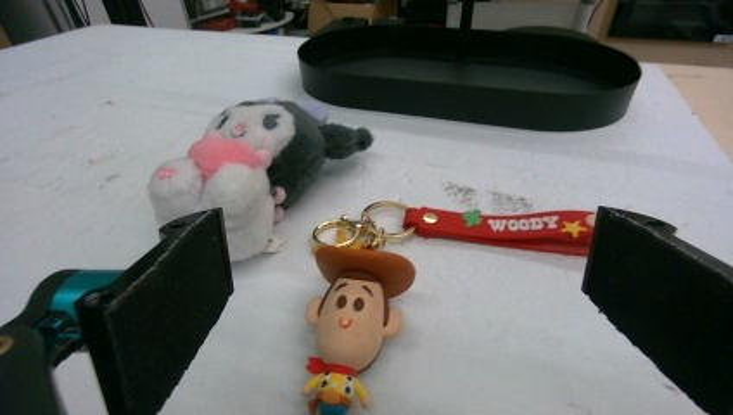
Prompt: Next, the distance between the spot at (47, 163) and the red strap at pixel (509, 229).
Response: about 30.9 cm

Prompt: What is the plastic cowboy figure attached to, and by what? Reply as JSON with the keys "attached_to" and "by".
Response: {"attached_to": "red strap", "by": "gold metal rings"}

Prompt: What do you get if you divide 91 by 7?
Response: Dividing 91 by 7 gives 13.

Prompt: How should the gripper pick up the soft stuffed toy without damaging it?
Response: Close the jaws gently around its body and avoid pulling on its ears or other sewn-on parts.

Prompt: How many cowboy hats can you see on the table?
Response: There is one cowboy hat, worn by the little figure.

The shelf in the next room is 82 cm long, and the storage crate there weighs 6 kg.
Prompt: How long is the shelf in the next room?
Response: The shelf in the next room is 82 cm long.

